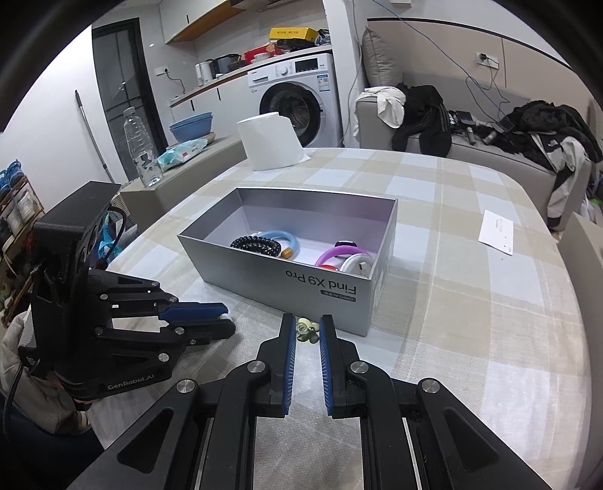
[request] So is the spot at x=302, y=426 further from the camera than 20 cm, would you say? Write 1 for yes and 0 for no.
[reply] 0
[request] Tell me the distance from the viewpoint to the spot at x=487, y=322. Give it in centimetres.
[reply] 14.7
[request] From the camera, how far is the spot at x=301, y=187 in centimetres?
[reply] 37.3
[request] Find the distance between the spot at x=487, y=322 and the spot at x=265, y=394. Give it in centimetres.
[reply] 18.2
